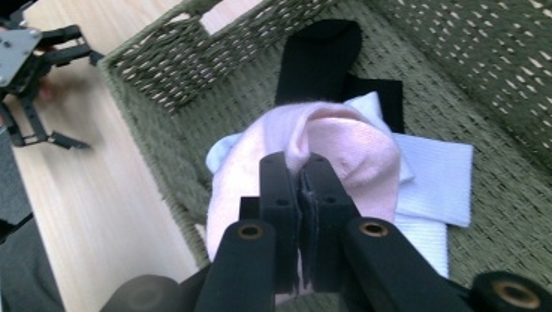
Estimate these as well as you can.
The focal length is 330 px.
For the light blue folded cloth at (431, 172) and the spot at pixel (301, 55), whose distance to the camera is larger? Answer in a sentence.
Between the spot at pixel (301, 55) and the light blue folded cloth at (431, 172), the one that lies farther from the camera is the spot at pixel (301, 55).

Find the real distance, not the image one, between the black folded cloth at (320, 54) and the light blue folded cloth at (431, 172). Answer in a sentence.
Measured in 3D, the distance from the black folded cloth at (320, 54) to the light blue folded cloth at (431, 172) is 149 mm.

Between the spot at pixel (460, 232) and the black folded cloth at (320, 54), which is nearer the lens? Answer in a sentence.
Comparing the black folded cloth at (320, 54) with the spot at pixel (460, 232), the nearer to the camera is the spot at pixel (460, 232).

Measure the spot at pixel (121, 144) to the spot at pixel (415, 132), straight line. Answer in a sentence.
The straight-line distance between the spot at pixel (121, 144) and the spot at pixel (415, 132) is 311 mm.

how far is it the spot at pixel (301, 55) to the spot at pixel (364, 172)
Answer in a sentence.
Going straight from the spot at pixel (301, 55) to the spot at pixel (364, 172) covers 216 mm.

